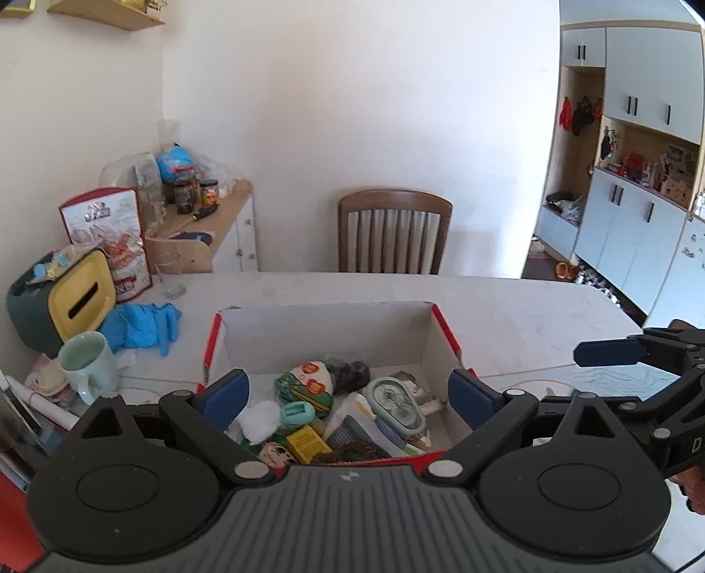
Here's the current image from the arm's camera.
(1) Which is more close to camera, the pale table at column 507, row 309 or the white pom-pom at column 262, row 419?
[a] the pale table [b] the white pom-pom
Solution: b
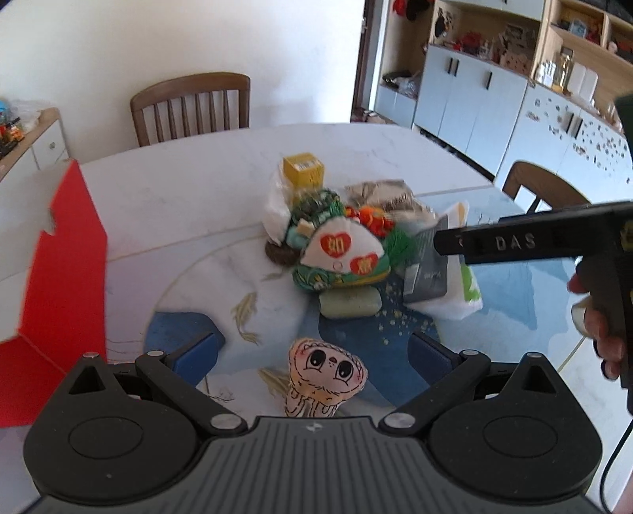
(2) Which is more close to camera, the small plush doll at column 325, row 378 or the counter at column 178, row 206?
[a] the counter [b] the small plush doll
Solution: b
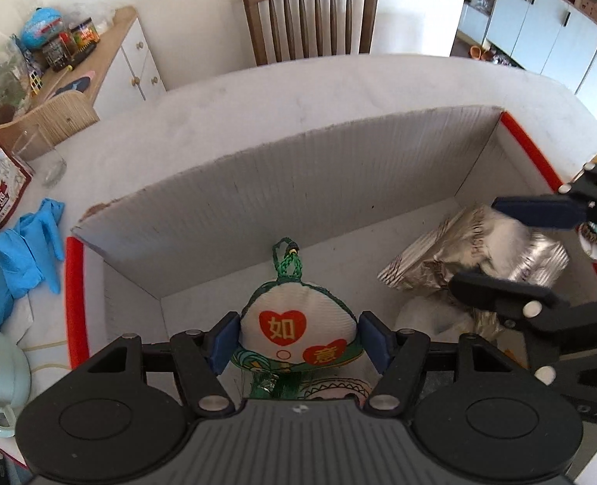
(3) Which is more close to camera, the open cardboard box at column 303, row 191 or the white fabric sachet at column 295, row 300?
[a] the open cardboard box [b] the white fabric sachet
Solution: b
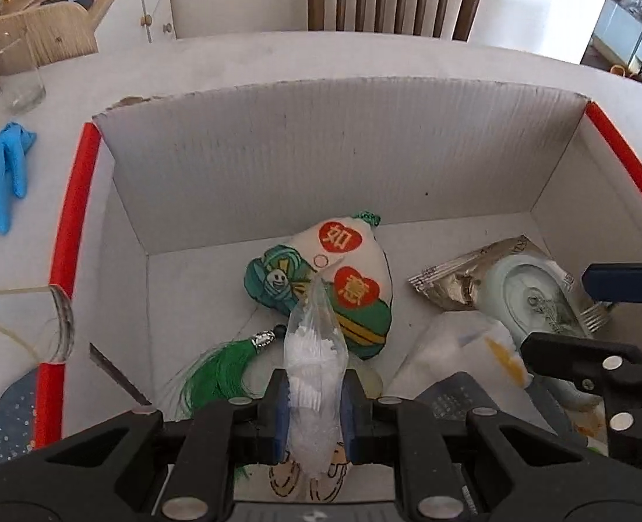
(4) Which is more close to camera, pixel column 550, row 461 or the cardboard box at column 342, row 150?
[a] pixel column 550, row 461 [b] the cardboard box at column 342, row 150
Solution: a
